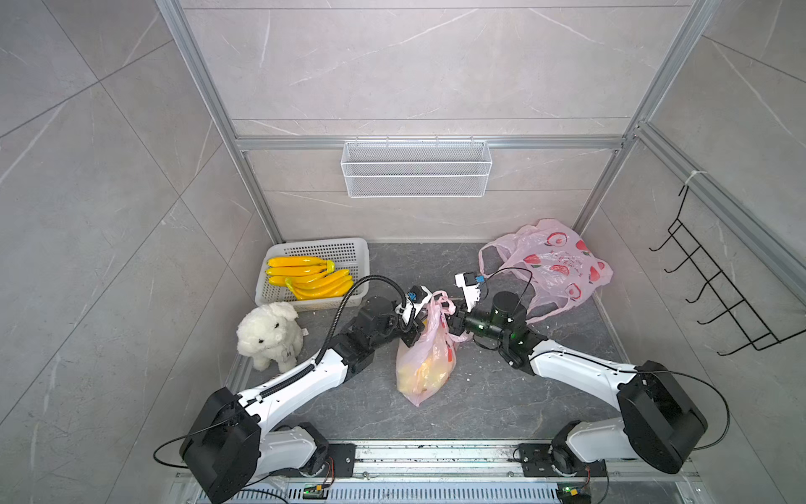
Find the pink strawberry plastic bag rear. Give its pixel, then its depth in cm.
(559, 267), 104.1 cm
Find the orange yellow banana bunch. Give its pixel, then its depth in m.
(307, 278), 1.069 m
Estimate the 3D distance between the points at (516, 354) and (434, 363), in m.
0.22
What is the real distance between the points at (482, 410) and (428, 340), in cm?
29.4
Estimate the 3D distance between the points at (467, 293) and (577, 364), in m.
0.26
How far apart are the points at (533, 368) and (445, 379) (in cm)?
25.0
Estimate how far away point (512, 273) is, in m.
1.11
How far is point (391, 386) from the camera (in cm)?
87.0
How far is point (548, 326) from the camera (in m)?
0.99
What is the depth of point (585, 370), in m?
0.52
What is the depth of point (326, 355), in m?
0.56
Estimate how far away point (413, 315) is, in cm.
62.9
